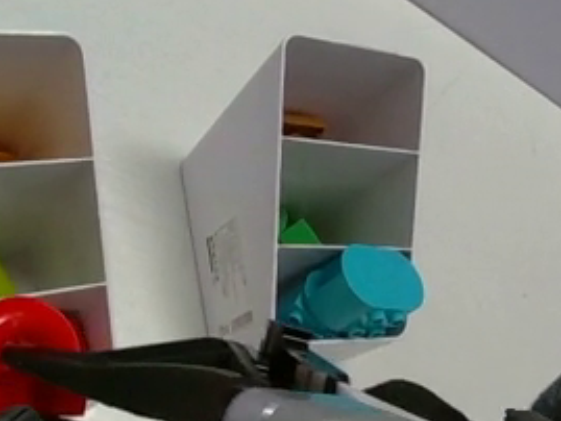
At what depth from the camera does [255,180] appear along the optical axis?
17.38 inches

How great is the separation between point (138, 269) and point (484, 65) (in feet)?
1.30

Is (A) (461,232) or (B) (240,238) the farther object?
(A) (461,232)

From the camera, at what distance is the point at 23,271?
1.450 ft

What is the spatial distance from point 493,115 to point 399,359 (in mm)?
260

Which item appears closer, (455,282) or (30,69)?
(30,69)

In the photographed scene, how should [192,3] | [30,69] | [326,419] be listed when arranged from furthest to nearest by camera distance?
[192,3] → [30,69] → [326,419]

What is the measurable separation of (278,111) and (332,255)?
0.08 metres

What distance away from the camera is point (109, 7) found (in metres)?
0.55

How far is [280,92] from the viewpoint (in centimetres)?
42.3

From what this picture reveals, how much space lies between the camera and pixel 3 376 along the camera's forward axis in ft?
0.88

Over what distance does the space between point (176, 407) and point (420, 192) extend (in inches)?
17.10

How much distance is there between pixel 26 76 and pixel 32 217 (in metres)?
0.07

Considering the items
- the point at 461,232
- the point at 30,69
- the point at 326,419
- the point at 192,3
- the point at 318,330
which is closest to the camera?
the point at 326,419

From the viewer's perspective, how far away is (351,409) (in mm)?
152

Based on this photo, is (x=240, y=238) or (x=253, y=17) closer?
(x=240, y=238)

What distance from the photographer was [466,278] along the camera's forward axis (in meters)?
0.62

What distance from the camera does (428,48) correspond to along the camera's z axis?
2.300 ft

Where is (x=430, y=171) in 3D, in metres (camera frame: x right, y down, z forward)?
(0.117, -0.028, 0.645)

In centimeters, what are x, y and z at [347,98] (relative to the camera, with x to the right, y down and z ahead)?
(3.9, -6.3, 49.1)

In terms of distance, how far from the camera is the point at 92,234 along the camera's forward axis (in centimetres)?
37.4

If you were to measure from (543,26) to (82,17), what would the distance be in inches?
15.10

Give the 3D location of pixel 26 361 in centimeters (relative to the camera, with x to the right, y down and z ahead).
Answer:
(-8.3, 4.9, 26.5)
